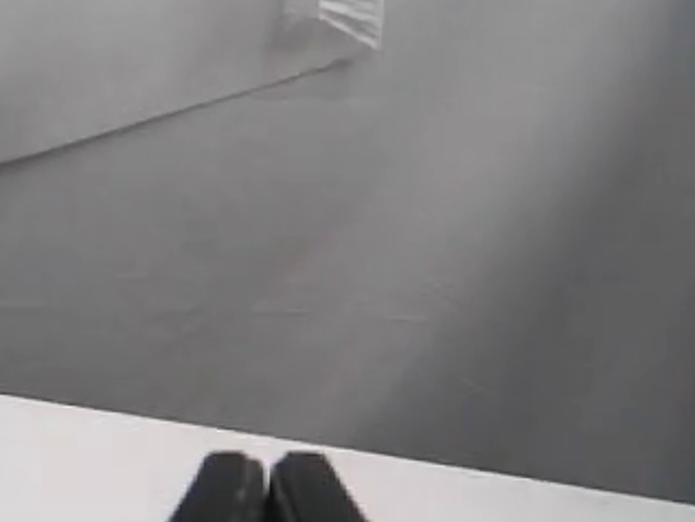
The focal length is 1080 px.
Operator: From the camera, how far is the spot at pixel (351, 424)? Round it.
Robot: About 1.3 m.
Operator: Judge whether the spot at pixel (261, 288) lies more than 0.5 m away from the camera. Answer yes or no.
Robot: Yes.
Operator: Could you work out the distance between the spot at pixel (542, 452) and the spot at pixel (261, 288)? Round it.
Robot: About 0.4 m.
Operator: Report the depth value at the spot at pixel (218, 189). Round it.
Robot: About 1.2 m.
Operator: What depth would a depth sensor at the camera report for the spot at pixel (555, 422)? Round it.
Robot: About 1.2 m.
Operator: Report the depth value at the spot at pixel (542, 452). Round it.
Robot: About 1.3 m.
